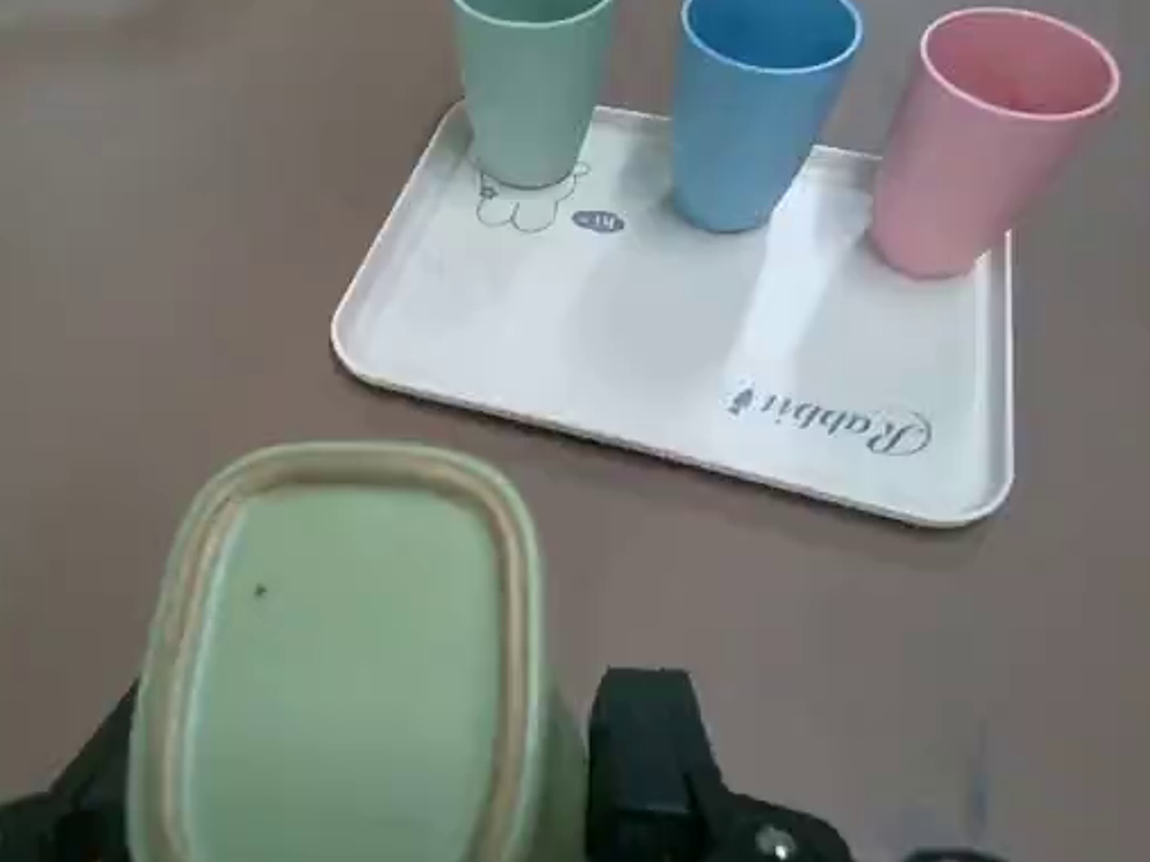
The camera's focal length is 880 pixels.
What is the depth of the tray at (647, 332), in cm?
42.6
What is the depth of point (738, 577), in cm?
35.2
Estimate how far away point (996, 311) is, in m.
0.42
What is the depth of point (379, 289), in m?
0.44
